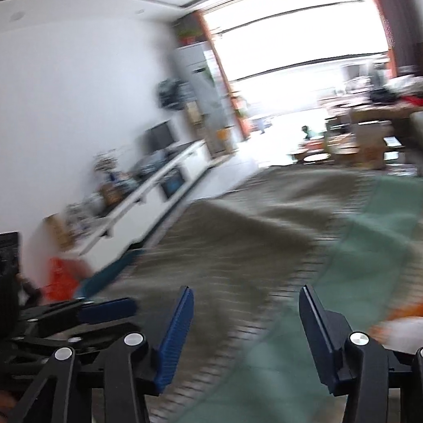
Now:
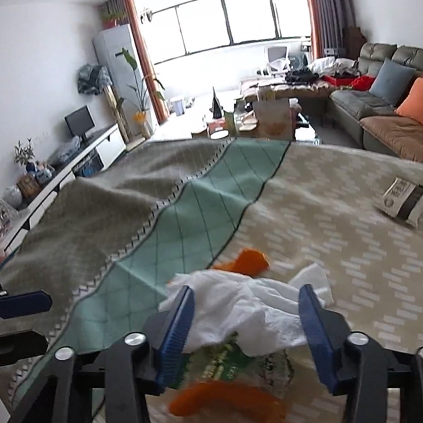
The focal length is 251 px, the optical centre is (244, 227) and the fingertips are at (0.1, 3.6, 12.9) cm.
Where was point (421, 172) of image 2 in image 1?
out of view
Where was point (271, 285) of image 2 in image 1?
out of view
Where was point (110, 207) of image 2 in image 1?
[254, 236]
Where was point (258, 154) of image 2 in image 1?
[402, 191]
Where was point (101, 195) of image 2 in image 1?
[240, 222]
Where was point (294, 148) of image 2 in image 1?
out of view
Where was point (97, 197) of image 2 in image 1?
[234, 223]
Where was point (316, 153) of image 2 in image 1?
out of view
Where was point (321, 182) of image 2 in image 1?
out of view
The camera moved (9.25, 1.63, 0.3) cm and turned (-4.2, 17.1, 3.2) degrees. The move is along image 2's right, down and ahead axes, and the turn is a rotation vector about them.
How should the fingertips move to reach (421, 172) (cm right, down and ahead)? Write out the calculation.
Match in image 1: out of view, so can't triangulate
Depth: about 22.8 cm
Right of the camera: about 20.2 cm
Down from the camera: about -6.3 cm
Offset = (right, down, depth) - fingertips = (20.2, -6.3, 22.8) - (0.1, 3.6, 12.9) = (20.1, -9.9, 9.9) cm
Would closing now pinch that exact spot? no
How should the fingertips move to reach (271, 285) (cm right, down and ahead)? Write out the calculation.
Match in image 1: out of view, so can't triangulate
Depth: about 13.1 cm
Right of the camera = (x - centre x) * depth / focal length = (271 - 244) * 13.1 / 251 = 1.4 cm
Down from the camera = (y - centre y) * depth / focal length = (285 - 227) * 13.1 / 251 = 3.0 cm
Offset = (right, down, depth) - fingertips = (1.4, 3.0, 13.1) - (0.1, 3.6, 12.9) = (1.3, -0.6, 0.2) cm
Would closing now pinch that exact spot? yes
